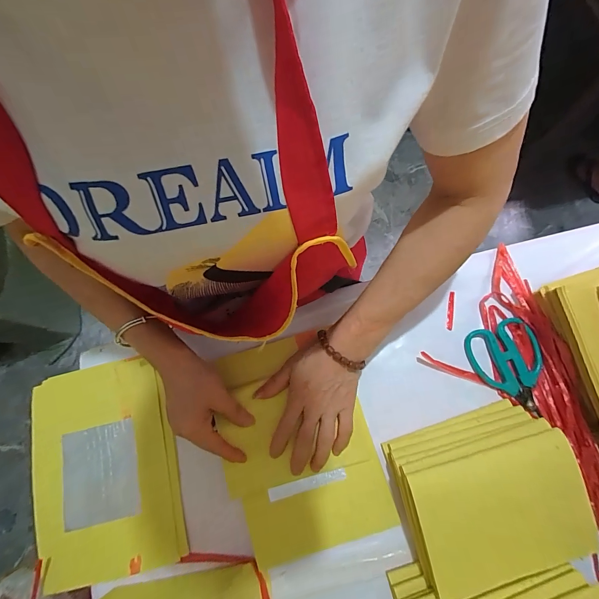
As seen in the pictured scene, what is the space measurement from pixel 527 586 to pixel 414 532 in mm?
100

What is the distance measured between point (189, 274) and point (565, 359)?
0.41m

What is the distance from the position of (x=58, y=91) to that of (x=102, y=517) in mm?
415

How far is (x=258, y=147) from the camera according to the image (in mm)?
161

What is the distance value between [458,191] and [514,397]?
262 mm

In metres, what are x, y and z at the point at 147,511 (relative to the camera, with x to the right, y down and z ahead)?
(-0.171, 0.238, 0.356)

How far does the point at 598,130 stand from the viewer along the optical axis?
142.8cm

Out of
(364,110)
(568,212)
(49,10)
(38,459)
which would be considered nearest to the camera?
(49,10)

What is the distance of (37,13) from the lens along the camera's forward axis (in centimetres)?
12.1

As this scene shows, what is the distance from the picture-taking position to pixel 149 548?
0.34 meters

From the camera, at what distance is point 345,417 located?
1.134 feet

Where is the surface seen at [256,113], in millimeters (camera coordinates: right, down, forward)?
(-20, -87, 153)

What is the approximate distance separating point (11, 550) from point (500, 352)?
5.777 feet

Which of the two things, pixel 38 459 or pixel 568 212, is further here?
pixel 568 212

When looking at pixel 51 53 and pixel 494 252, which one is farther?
pixel 494 252

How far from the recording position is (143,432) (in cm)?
38.0

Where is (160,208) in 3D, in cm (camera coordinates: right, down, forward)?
(-7.0, -4.6, 16.5)

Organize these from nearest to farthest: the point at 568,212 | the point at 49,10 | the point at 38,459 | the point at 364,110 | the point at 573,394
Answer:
the point at 49,10 → the point at 364,110 → the point at 573,394 → the point at 38,459 → the point at 568,212

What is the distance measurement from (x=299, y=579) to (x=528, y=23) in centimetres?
60.3

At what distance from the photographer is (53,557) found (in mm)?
353

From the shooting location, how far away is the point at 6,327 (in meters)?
1.26

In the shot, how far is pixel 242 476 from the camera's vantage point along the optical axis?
0.37 metres

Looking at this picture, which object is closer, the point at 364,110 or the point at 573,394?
the point at 364,110
